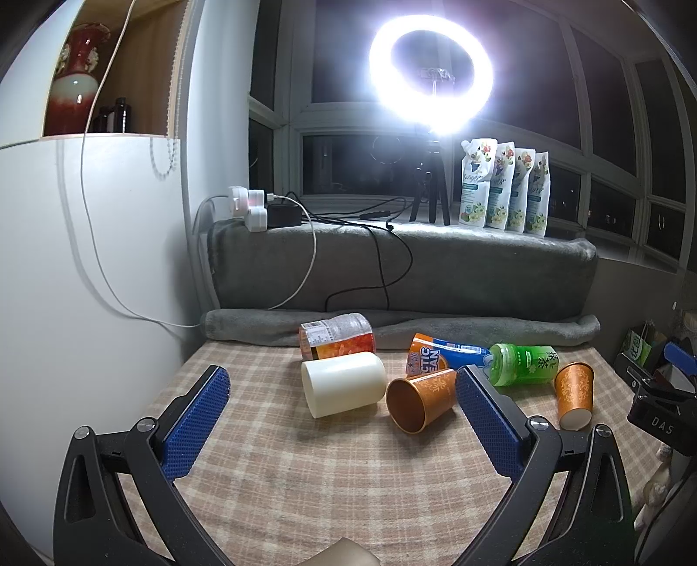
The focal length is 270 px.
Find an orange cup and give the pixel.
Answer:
(420,399)

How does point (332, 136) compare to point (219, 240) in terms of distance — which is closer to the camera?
point (219, 240)

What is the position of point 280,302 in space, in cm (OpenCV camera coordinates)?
(-11.8, 2.5, 48.9)

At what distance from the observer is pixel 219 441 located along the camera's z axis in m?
0.26

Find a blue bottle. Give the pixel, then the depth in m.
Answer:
(449, 355), 0.339 m

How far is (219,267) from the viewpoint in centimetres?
47.2

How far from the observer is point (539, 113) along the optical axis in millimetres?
867

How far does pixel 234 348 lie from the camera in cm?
44.1

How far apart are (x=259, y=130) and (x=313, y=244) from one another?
2.419 feet

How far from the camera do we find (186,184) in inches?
16.84

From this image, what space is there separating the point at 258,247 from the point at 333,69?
100.9cm

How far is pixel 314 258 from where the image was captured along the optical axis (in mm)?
450

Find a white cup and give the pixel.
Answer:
(344, 383)

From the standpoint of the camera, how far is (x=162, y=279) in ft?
1.30

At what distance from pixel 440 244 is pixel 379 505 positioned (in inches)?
15.20

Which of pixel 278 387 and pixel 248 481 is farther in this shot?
pixel 278 387

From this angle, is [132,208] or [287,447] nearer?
[287,447]

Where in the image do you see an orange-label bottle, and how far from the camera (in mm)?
(337, 337), 358 mm

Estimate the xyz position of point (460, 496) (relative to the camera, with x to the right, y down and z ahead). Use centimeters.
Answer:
(11.9, 21.2, 19.4)

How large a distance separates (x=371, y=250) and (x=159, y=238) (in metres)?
0.37

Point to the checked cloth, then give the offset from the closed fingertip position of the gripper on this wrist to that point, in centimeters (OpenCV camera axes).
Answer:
(270, 469), offset (-7.7, 15.8, 10.1)

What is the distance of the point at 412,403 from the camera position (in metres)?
0.31
